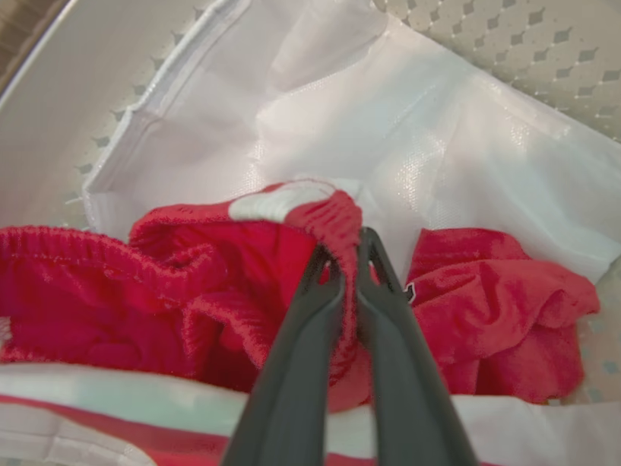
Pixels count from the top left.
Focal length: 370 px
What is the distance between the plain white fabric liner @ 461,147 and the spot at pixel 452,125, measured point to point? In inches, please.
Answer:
0.6in
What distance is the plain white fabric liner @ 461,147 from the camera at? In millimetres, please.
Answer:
204mm
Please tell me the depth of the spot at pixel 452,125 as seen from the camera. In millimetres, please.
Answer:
207mm
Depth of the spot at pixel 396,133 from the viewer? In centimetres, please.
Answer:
22.2cm
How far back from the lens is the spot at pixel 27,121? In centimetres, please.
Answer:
15.5cm
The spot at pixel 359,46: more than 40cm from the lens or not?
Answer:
No
